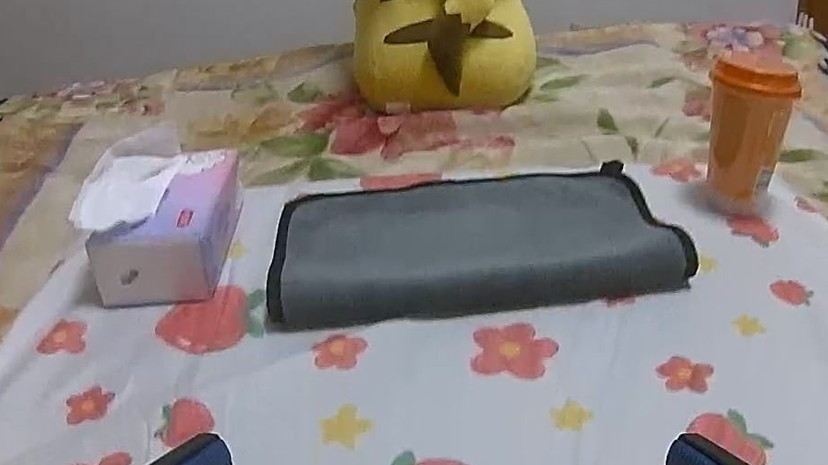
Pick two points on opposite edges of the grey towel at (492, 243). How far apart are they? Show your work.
Physical size ≈ 30.2 cm
Edges: (269, 268), (674, 224)
Apparent size = √((674 - 269)² + (268 - 224)²) = 407 px
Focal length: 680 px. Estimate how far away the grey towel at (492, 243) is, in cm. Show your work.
Distance from the camera = focal length × physical size / apparent size = 680 × 30.2 / 407 = 50.5 cm
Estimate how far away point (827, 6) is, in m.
1.70
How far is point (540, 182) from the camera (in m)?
0.60
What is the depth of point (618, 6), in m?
1.81
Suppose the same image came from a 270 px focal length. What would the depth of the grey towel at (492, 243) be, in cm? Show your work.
Distance from the camera = focal length × physical size / apparent size = 270 × 30.2 / 407 = 20.0 cm
